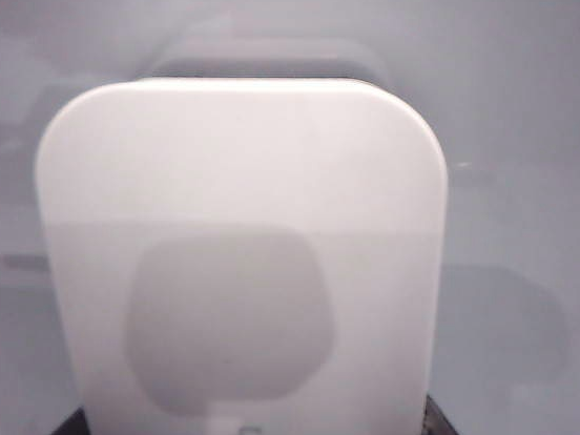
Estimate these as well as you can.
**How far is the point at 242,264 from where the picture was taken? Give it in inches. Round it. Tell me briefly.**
3 in.

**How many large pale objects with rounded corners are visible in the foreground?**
One

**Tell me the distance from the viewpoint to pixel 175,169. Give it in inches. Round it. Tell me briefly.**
Estimated at 3 in.

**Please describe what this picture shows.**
A pale, flat object with rounded corners fills much of the view in front of a smooth grey surface, with a darker rounded shadow on its face and small dark parts at the bottom edge.

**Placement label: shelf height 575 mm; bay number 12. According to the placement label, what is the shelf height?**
575 mm

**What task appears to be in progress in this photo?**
Possibly holding or approaching a pale object

